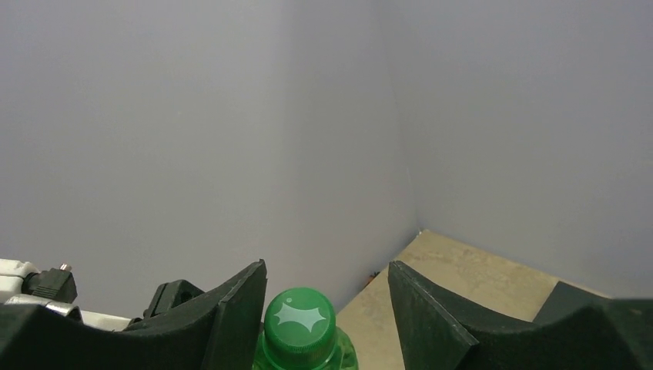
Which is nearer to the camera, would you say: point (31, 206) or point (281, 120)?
Point (31, 206)
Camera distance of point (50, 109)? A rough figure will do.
43 cm
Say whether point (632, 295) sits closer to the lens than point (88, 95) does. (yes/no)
No
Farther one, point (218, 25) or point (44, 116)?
Point (218, 25)
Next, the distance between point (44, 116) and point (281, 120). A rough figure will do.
35 cm
